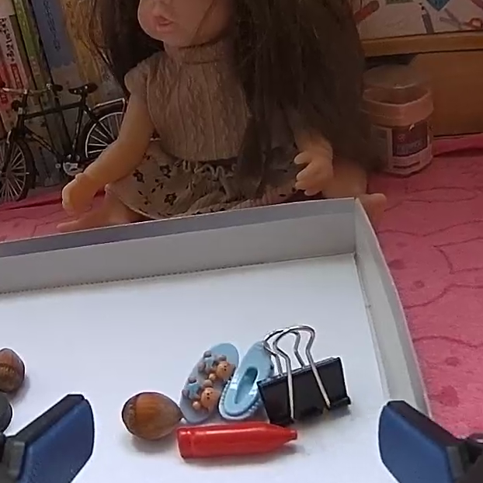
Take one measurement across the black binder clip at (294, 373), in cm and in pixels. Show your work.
Physical span ≈ 3.3 cm
Edge pixels: (258, 385), (340, 359)
Apparent span = √((340 − 258)² + (385 − 359)²) = 86 px
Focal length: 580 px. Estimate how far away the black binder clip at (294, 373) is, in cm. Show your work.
Depth = focal length × physical span ÷ apparent span = 580 × 3.3 ÷ 86 = 22.3 cm
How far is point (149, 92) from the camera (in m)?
0.38
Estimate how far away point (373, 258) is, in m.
0.27
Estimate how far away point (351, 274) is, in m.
0.30
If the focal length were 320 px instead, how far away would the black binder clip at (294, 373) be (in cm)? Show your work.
Depth = focal length × physical span ÷ apparent span = 320 × 3.3 ÷ 86 = 12.3 cm
